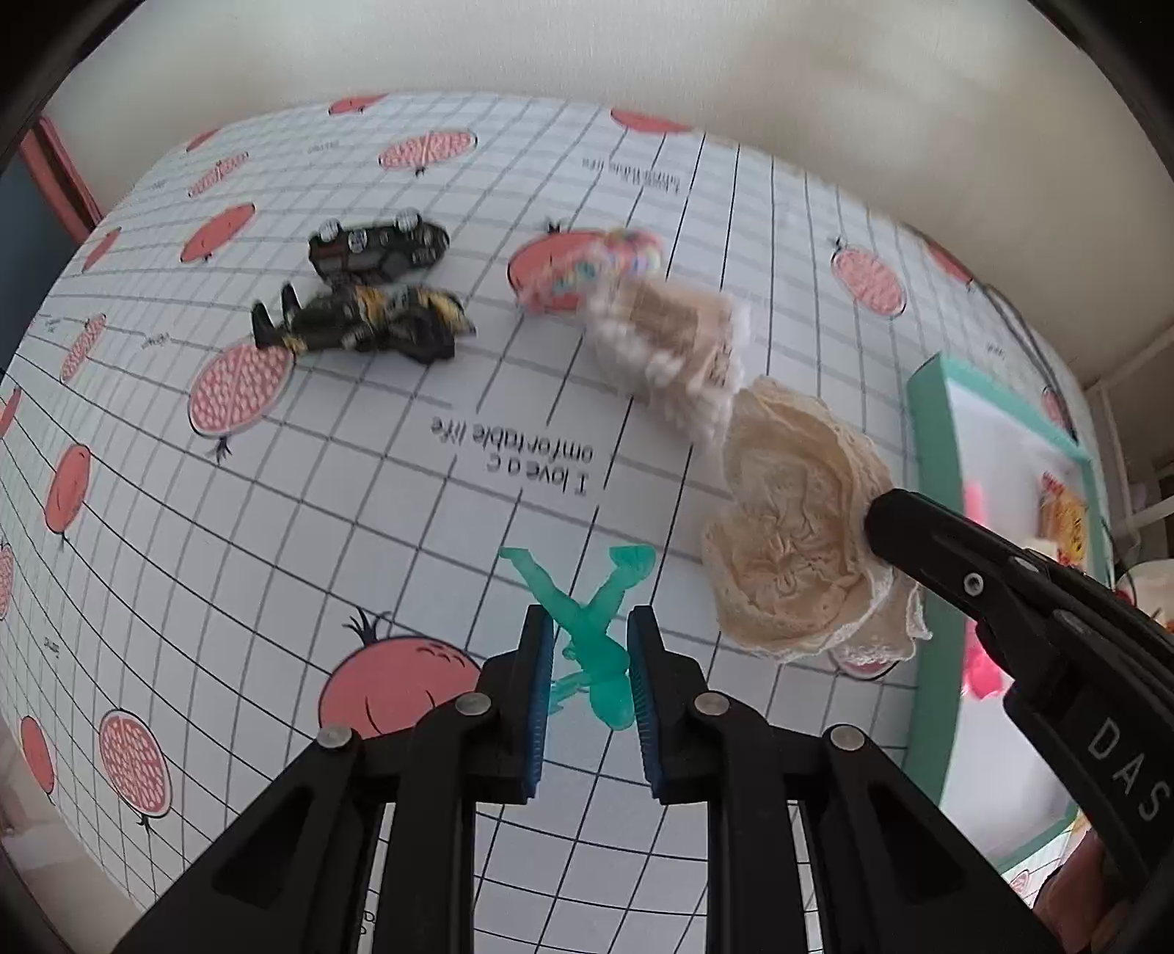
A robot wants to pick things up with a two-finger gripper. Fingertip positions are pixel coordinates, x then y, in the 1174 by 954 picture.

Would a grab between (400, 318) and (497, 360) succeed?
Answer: No

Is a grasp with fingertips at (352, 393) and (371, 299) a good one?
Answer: Yes

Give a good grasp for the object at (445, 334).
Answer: [[389, 401], [495, 299]]

